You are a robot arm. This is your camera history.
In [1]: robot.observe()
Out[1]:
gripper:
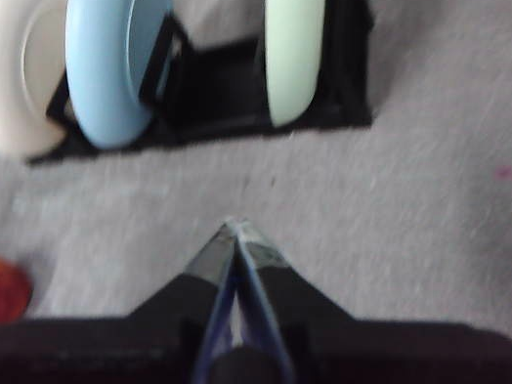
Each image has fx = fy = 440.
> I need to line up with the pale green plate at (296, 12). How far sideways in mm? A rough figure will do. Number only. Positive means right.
31
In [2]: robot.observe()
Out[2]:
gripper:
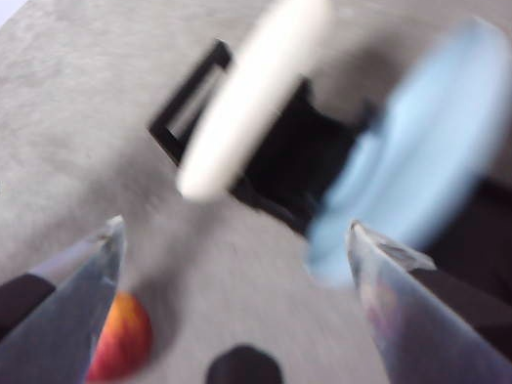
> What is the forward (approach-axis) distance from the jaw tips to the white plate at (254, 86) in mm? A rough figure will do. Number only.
150
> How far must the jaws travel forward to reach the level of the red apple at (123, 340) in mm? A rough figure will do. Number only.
146
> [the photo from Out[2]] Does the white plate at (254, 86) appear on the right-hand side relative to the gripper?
yep
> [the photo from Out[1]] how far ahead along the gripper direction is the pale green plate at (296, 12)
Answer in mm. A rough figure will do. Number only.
125
